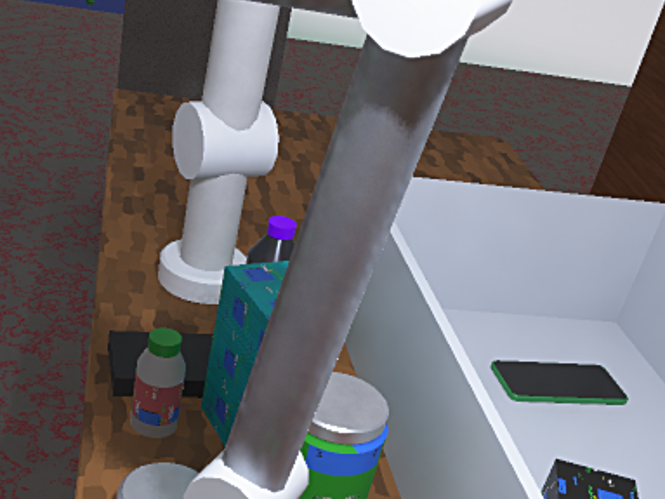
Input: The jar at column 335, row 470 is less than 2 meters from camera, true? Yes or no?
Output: yes
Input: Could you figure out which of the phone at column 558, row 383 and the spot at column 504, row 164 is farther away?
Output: Farther: the spot at column 504, row 164
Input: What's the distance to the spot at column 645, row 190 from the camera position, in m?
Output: About 2.270 meters.
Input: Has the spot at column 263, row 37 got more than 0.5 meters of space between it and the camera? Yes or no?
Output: yes
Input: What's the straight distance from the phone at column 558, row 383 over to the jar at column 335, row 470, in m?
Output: Roughly 0.449 meters in a straight line.
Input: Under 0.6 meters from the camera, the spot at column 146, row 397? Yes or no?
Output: no
